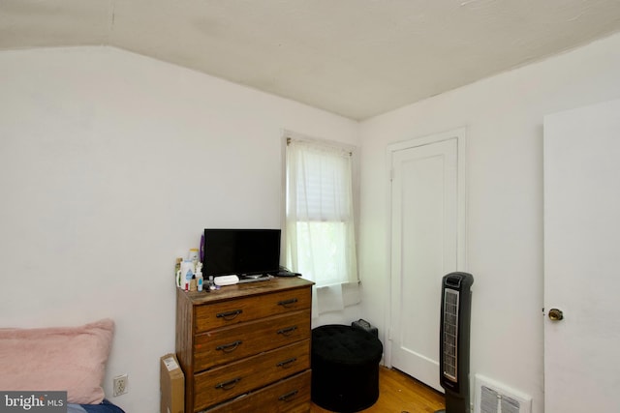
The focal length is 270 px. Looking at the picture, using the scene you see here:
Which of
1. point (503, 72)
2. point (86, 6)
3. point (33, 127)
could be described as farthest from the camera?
point (503, 72)

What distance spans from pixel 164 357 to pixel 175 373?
0.31 m

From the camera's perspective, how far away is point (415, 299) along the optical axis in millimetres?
2492

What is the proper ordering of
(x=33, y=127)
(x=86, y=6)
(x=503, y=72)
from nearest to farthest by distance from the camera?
(x=86, y=6)
(x=33, y=127)
(x=503, y=72)

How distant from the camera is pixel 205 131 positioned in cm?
208

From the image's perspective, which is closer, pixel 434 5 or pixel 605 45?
pixel 434 5

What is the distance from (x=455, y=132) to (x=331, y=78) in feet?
3.58

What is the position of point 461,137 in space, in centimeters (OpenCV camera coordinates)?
(121, -55, 218)

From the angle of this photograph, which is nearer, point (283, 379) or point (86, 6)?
point (86, 6)

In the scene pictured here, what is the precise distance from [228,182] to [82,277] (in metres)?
1.08

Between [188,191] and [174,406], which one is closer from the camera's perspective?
[174,406]

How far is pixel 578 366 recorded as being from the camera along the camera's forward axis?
60.3 inches

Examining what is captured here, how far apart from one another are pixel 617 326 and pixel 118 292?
2.84m

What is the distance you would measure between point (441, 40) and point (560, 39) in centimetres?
67

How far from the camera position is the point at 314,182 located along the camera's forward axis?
2.63 m

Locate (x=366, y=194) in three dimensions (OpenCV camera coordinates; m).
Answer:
(0.61, -0.13, 2.95)

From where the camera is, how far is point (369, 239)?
9.53 ft

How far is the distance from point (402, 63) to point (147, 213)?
78.8 inches

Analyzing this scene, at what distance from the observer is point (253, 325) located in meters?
1.74

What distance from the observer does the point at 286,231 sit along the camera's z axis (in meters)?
2.46

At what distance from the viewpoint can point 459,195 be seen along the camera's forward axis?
2.19 m

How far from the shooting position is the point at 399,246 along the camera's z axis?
8.57 ft

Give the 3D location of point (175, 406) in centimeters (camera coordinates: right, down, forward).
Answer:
(-77, 114, 156)
